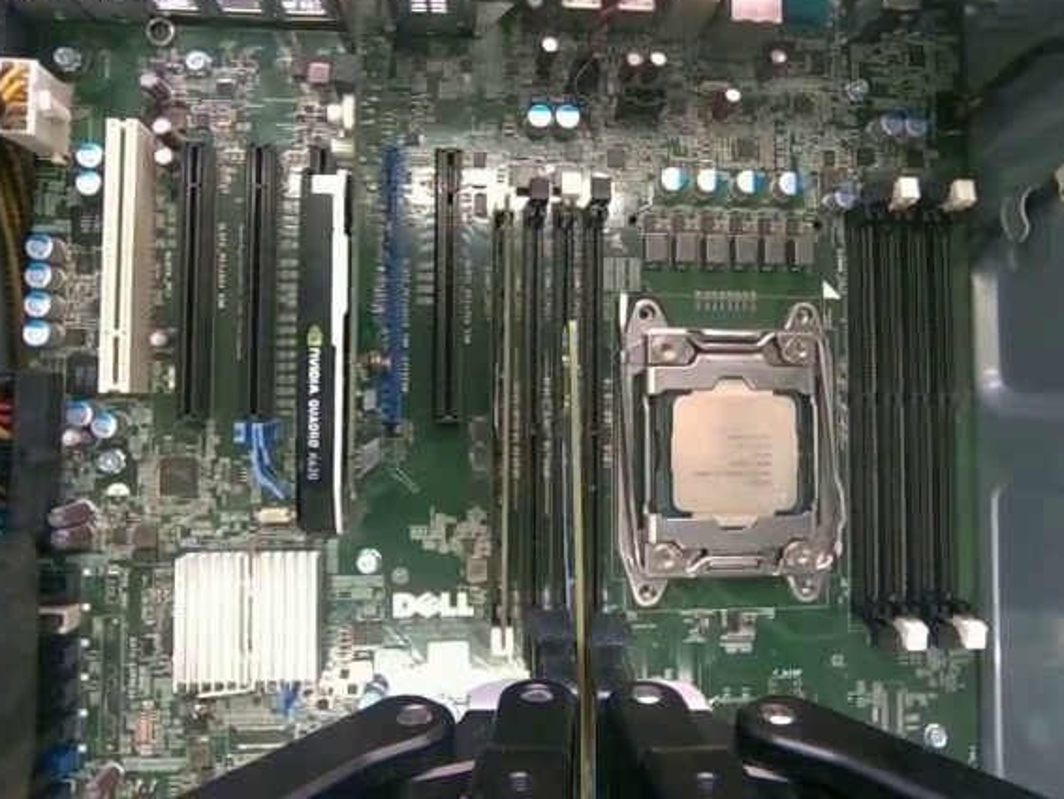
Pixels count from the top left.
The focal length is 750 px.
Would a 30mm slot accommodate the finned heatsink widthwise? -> no
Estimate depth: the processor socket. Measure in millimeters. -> 248
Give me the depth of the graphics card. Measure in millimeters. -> 178
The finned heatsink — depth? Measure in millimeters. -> 232
